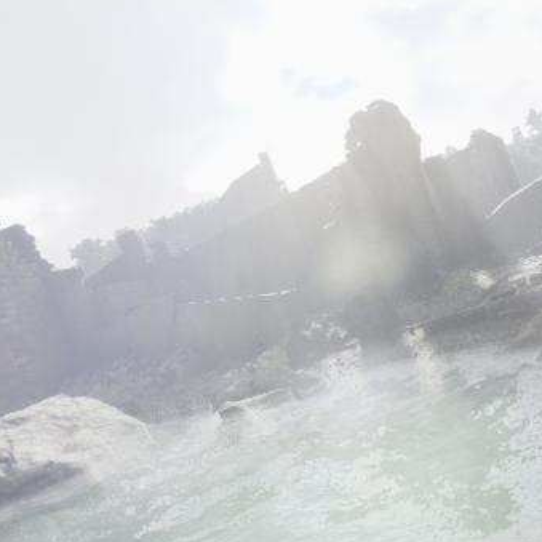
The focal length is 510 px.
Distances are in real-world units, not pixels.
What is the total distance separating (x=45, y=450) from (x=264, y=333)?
28.1ft

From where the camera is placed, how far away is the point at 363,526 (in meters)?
7.73

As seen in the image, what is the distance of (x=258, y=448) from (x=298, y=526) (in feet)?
7.89

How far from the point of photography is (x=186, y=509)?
463 inches

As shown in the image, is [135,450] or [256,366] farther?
[256,366]

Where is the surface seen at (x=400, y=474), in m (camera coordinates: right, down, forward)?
(2.31, 3.62, 8.59)

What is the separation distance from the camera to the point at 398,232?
60.5 feet

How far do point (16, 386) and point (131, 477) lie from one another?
53.3 feet

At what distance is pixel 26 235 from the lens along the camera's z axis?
34.0 m

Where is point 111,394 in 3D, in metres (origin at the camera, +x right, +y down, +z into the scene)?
(-6.76, 5.42, 23.27)

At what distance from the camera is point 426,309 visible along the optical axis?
15.9 metres

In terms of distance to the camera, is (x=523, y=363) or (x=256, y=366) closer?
(x=523, y=363)

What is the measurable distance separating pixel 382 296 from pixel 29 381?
19683mm

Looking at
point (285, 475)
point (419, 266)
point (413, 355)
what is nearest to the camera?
point (285, 475)

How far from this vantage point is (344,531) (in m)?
7.88

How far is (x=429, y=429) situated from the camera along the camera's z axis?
9314 mm

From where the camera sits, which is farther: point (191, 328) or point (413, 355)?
point (191, 328)

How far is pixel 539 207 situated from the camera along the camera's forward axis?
21.4 metres

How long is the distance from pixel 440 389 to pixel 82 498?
27.8ft

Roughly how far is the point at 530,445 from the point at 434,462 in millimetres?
1878

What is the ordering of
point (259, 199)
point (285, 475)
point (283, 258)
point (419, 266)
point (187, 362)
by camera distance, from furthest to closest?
point (259, 199), point (283, 258), point (187, 362), point (419, 266), point (285, 475)

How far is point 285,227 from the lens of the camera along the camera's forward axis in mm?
30285

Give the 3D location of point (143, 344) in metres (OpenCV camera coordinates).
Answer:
(-5.97, 3.63, 25.79)
